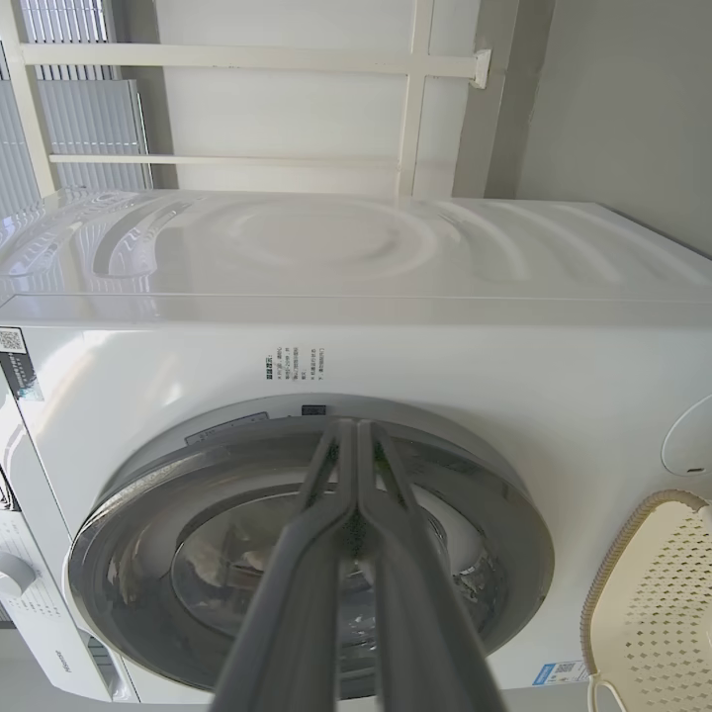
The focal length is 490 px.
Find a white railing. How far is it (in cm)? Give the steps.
Location: (418, 65)
Endpoints: (15, 97), (422, 97)
Size in the image = 422 - 15 = 407 px
Physical size ≈ 74.5 cm
Depth = focal length × physical size / size in the image = 490 × 74.5 / 407 = 89.7 cm
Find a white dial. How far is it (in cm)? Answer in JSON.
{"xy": [6, 575], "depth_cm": 47.2}
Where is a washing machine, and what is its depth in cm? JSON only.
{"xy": [125, 354], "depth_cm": 35.7}
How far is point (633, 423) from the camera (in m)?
0.42
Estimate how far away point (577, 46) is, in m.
0.78
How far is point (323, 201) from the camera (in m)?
0.60
